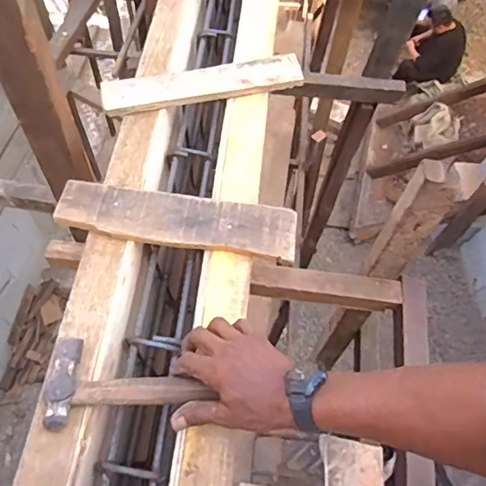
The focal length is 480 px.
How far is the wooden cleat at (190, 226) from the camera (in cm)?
66.3
